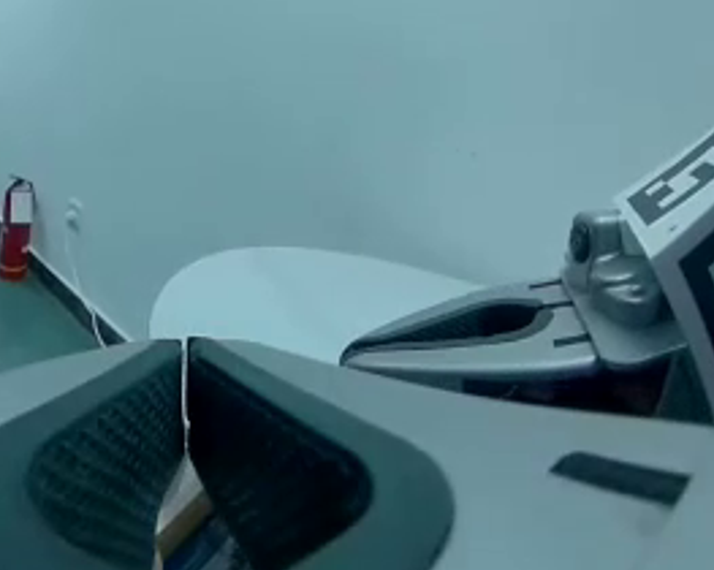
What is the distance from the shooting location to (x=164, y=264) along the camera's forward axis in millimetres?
1204

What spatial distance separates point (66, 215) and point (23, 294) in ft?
1.46

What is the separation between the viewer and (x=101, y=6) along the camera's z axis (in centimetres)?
103.6

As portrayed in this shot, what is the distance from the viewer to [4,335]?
1214 mm

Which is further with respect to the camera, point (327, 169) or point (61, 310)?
point (61, 310)

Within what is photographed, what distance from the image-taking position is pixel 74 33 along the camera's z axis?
111.7cm

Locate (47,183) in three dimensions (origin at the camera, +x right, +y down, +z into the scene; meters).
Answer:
(-1.281, -0.362, 1.383)

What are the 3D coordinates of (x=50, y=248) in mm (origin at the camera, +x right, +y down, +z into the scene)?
(-1281, -77, 1465)

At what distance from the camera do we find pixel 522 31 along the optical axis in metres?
0.71

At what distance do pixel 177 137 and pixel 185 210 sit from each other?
222 mm

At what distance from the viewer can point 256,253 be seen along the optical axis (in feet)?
2.26

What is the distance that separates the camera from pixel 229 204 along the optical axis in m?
1.05

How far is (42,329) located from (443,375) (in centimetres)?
167.7

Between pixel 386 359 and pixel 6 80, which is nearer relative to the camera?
pixel 386 359

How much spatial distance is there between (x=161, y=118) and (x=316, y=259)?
735 millimetres

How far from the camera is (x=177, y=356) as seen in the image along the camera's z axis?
0.350ft

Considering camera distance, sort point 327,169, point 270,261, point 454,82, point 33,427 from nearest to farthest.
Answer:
point 33,427, point 270,261, point 454,82, point 327,169

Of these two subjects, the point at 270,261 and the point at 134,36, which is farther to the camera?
the point at 134,36

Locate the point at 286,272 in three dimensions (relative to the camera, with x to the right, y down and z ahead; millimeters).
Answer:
(-107, -17, 663)

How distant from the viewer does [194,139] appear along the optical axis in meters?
1.04

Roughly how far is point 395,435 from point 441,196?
0.82m

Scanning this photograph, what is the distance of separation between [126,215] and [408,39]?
1.03 meters

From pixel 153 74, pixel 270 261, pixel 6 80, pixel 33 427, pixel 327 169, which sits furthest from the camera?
pixel 6 80
